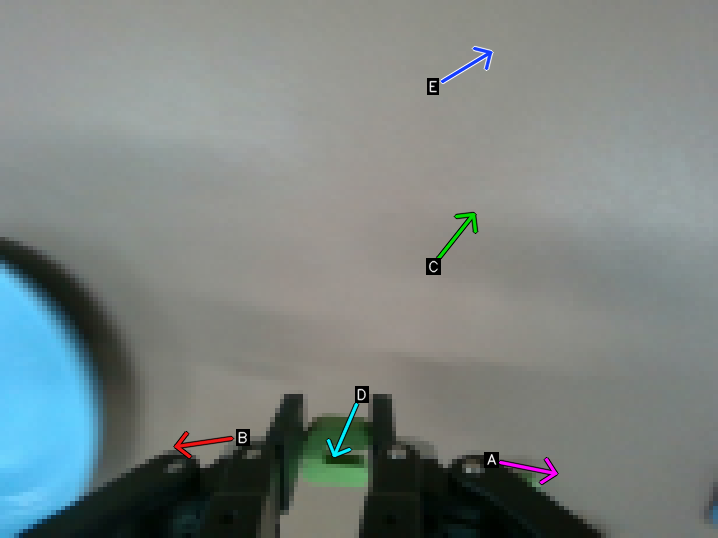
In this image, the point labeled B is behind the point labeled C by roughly 42 millimetres.
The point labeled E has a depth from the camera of 200 millimetres.
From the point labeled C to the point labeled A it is 149 millimetres.
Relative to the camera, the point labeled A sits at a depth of 236 millimetres.
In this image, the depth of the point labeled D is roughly 154 millimetres.
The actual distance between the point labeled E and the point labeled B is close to 272 millimetres.
